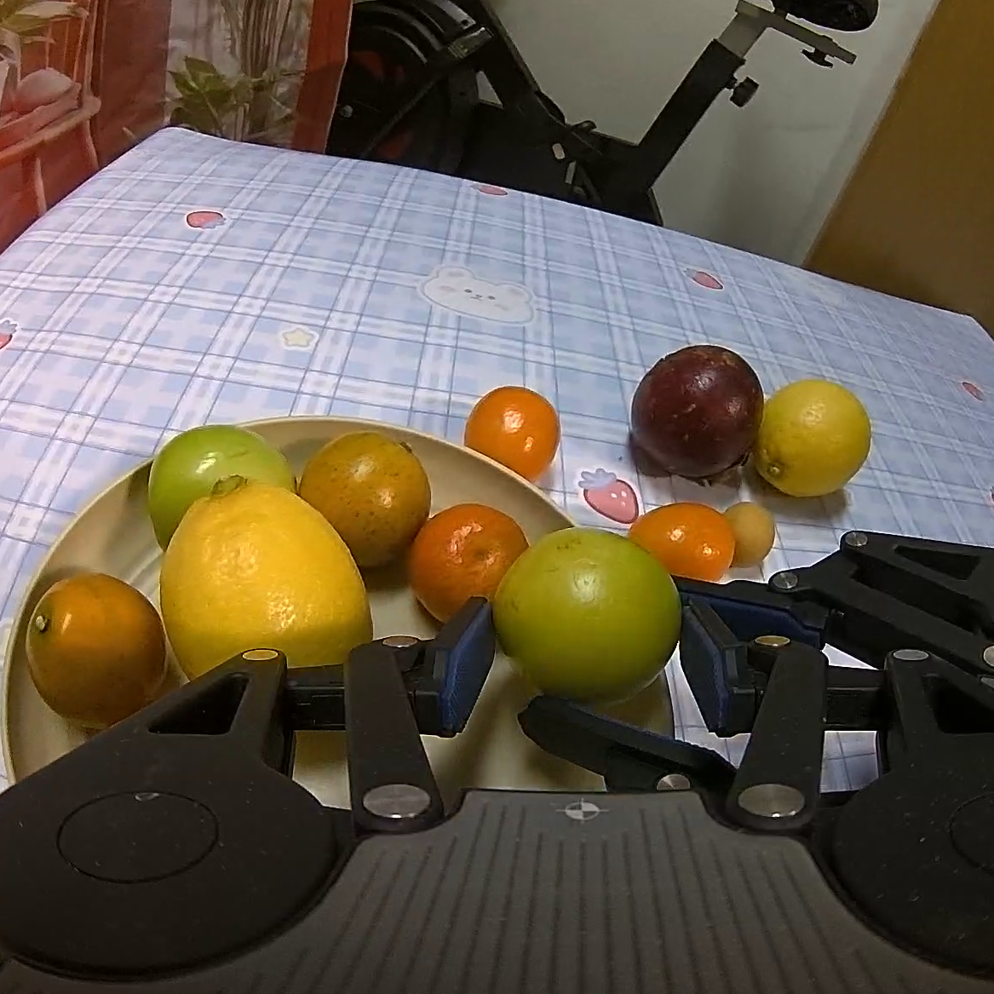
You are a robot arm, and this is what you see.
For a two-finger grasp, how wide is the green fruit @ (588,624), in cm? 4.2 centimeters wide.
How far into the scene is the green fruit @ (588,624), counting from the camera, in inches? Maybe 5.3 inches.
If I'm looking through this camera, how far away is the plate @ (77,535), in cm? Maybe 15.0 centimeters.
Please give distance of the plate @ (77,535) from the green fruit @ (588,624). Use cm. Just about 15.7 centimeters.
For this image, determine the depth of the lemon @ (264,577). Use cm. About 12.6 centimeters.
